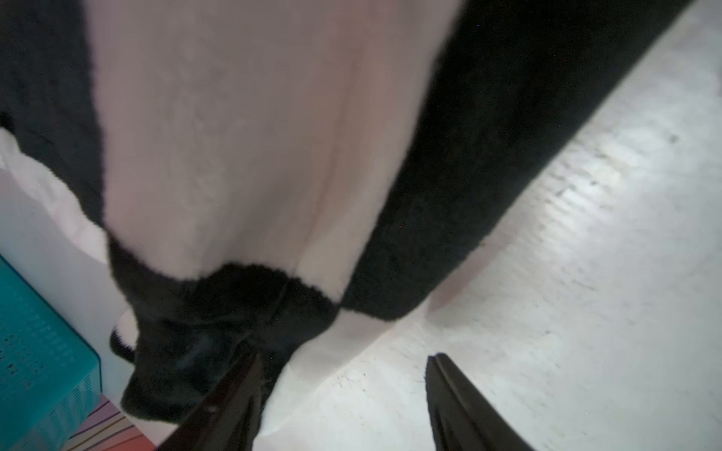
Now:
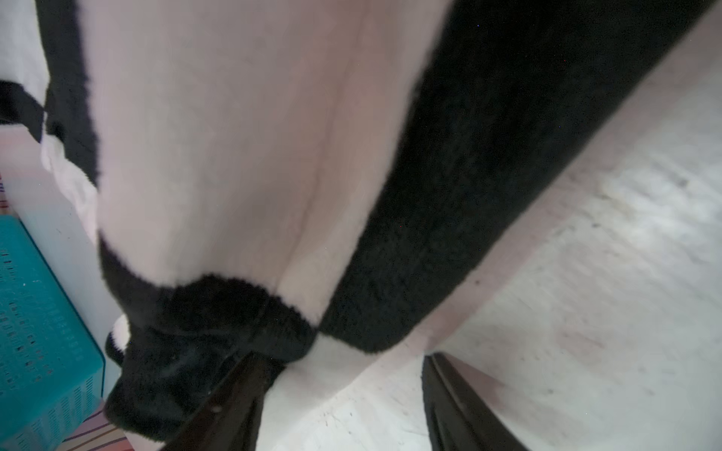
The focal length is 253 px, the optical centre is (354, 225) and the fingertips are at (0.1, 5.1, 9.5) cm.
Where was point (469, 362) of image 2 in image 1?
[475, 315]
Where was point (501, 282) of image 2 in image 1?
[505, 242]
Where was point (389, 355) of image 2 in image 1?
[405, 320]
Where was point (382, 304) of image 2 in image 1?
[403, 276]
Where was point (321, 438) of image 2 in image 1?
[336, 398]
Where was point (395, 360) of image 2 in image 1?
[407, 322]
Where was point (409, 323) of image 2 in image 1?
[427, 290]
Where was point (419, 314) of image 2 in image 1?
[436, 281]
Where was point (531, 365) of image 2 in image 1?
[531, 311]
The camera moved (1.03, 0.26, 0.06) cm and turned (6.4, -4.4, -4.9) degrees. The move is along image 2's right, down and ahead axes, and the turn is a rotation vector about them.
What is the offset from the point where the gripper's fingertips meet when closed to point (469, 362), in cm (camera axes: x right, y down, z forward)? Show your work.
Same point in image 1: (475, 315)
Lens distortion: small
With the camera's turn undone = (475, 315) rotated by (-6.4, 4.4, 4.9) degrees = (497, 365)
Disparity in x = 497 − 469 = 28 px
Pixels from centre = 497 − 354 = 143 px
Depth = (focal length × move right − pixels from centre × move ahead) / disparity = (253 × 1.03 − 143 × 0.06) / 28 = (260.59 − 8.58) / 28 = 252.01 / 28 = 9.0 cm
Right of the camera ≈ 4.1 cm
Down from the camera ≈ 4.6 cm
From the fingertips = (right, down, depth) − fingertips = (4.1, 4.6, 9.0) − (0.1, 5.1, 9.5) = (4.0, -0.5, -0.5) cm
Between the fingers? maybe
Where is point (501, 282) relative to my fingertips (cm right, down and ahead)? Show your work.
Same point in image 1: (505, 242)
Lens distortion: small
With the camera's turn undone = (505, 242) rotated by (-6.4, 4.4, 4.9) degrees = (532, 287)
Disparity in x = 532 − 501 = 31 px
Pixels from centre = 532 − 354 = 178 px
Depth = (focal length × move right − pixels from centre × move ahead) / disparity = (253 × 1.03 − 178 × 0.06) / 31 = (260.59 − 10.68) / 31 = 249.91 / 31 = 8.1 cm
Right of the camera = (x − centre x) × depth / focal length = (501 − 354) × 8.1 / 253 = 4.7 cm
Down from the camera = (y − centre y) × depth / focal length = (282 − 225) × 8.1 / 253 = 1.8 cm
From the fingertips = (right, down, depth) − fingertips = (4.7, 1.8, 8.1) − (0.1, 5.1, 9.5) = (4.6, -3.3, -1.4) cm
Between the fingers? no
